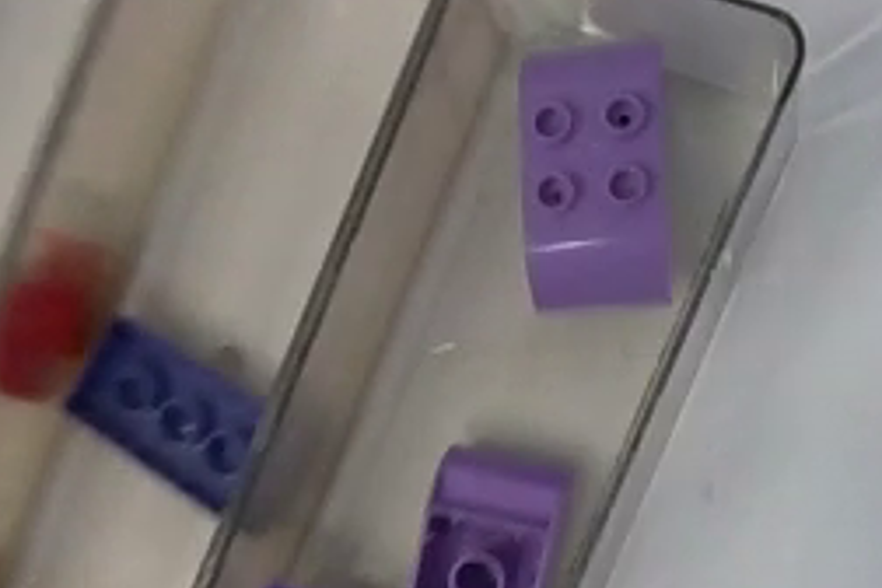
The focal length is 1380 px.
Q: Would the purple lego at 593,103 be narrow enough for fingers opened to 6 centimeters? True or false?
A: true
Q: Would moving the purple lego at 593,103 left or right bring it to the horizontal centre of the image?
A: left
